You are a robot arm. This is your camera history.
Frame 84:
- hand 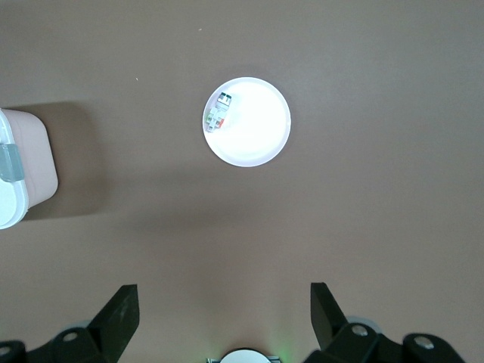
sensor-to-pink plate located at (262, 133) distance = 25 inches
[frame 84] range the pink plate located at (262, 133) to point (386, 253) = 16 inches
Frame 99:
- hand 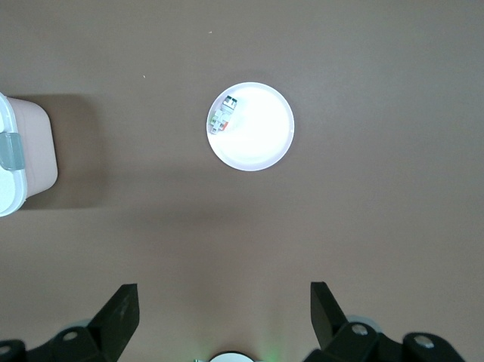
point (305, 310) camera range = 28 inches
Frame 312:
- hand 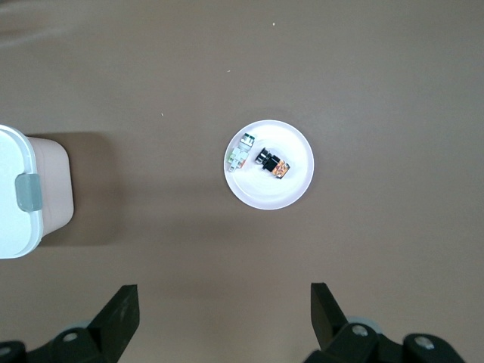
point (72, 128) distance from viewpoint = 25 inches
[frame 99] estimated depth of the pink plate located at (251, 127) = 25 inches
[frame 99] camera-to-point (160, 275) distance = 28 inches
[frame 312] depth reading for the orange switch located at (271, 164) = 23 inches
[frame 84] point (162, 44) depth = 24 inches
